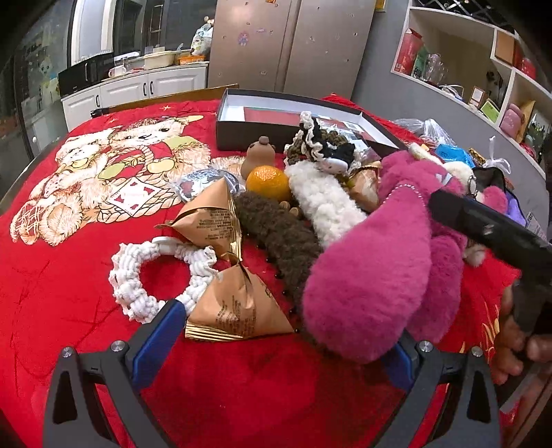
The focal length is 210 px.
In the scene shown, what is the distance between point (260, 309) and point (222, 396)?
0.05 metres

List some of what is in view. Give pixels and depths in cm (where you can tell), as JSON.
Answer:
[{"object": "orange", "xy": [267, 183], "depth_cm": 16.2}, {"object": "open dark box", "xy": [296, 117]}, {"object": "brown paper packet", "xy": [237, 306], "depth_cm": 9.7}]

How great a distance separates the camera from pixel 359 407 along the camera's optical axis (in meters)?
0.09

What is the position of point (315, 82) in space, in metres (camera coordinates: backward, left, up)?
(-0.998, -0.261, 0.928)

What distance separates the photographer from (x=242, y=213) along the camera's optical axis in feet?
0.48

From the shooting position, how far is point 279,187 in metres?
0.16

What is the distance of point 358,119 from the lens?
405mm

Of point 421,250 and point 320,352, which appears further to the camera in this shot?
point 320,352

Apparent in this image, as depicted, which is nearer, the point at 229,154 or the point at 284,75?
the point at 229,154

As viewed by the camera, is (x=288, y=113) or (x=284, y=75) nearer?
(x=288, y=113)

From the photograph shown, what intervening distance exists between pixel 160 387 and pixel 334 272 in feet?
0.35

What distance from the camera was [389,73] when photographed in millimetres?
781

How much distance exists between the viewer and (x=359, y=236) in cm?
8.2

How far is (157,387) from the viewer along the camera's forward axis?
80 mm

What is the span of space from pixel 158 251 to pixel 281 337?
9.5 cm

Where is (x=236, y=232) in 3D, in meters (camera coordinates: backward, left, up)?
(-0.145, 0.024, 0.004)

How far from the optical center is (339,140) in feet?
0.64

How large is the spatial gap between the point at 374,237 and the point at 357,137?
0.21 metres
